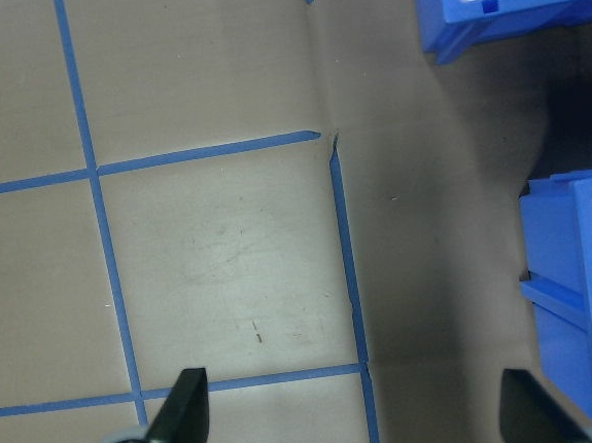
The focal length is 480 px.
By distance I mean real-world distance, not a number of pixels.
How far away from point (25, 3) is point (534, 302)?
55.9 centimetres

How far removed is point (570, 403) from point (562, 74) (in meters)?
0.306

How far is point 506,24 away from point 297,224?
248 mm

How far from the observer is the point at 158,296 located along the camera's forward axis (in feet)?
1.582

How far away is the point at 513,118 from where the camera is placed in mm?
438

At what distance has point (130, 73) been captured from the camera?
18.35 inches

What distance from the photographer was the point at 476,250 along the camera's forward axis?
45.1 centimetres

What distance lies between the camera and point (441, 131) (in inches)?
17.49

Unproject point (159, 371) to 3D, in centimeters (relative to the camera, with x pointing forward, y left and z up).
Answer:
(48.9, 14.0, -15.4)

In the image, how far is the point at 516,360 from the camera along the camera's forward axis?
45.6 cm

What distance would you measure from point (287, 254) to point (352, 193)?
3.41 inches

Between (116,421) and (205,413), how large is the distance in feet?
1.381

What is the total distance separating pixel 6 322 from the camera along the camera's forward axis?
499 mm

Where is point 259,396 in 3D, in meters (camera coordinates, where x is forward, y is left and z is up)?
(0.481, 0.036, -0.177)

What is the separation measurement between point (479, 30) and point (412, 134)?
4.34 inches

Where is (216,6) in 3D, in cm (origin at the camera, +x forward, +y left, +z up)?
(45.3, 7.5, 20.3)

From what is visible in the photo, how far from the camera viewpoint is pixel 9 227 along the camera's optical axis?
1.607ft

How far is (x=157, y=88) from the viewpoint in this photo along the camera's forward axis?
46.5cm
